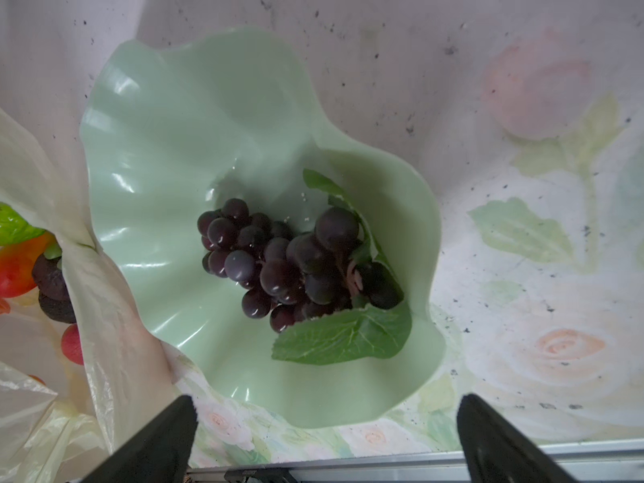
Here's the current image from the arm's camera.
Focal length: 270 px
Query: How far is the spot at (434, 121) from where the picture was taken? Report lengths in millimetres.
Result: Around 140 millimetres.
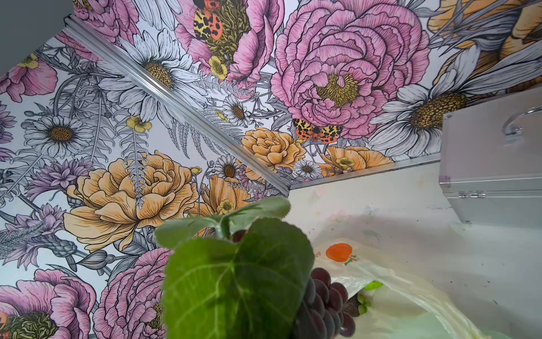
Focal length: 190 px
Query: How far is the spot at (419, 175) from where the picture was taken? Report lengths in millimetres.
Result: Around 523 millimetres.
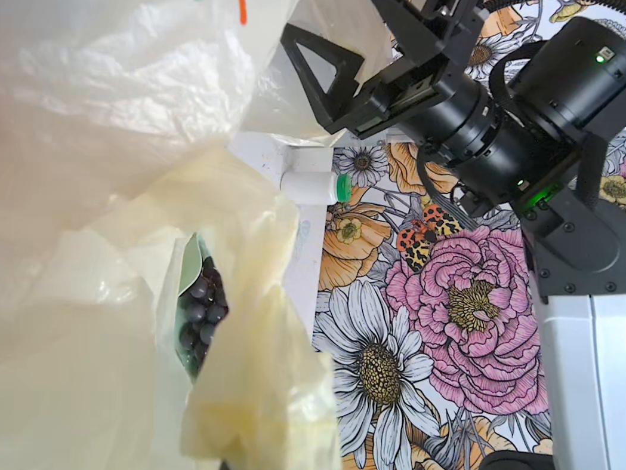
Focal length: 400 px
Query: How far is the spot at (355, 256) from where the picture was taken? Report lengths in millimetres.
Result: Around 952 millimetres.
